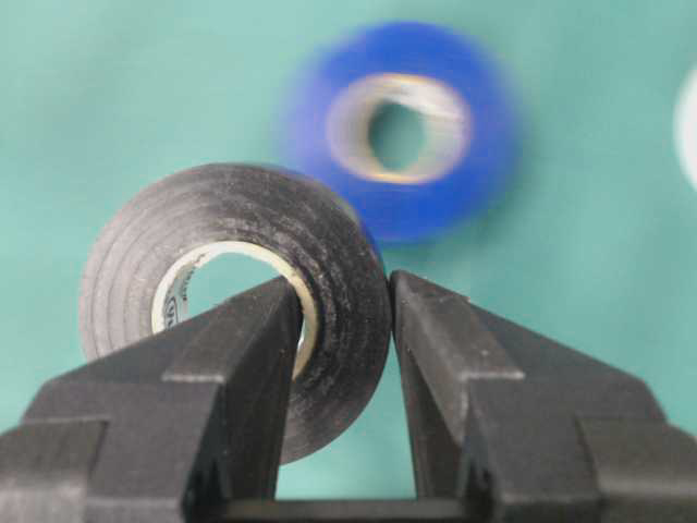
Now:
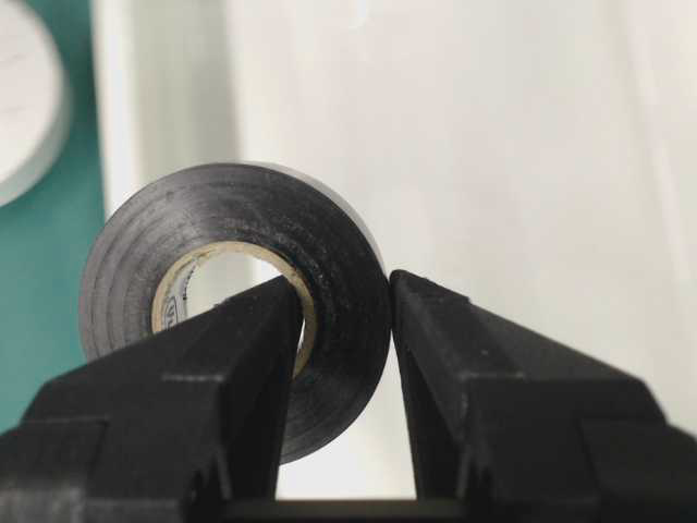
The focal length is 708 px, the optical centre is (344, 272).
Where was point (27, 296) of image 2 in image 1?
out of view
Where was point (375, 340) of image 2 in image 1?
moved
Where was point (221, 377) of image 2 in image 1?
on the gripper
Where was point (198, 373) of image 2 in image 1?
on the gripper
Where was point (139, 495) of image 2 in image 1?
on the gripper
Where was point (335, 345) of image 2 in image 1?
moved
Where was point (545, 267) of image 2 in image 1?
out of view
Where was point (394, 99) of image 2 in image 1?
out of view
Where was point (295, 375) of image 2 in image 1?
moved
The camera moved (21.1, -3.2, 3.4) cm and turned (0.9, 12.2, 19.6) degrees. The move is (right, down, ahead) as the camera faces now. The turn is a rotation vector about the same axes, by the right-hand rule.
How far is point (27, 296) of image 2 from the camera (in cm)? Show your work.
Match in image 1: out of view, so can't triangulate
Depth by eye ≈ 23.5 cm
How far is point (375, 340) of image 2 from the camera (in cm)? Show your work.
Match in image 1: it moved, so can't triangulate
Depth by eye ≈ 15.6 cm
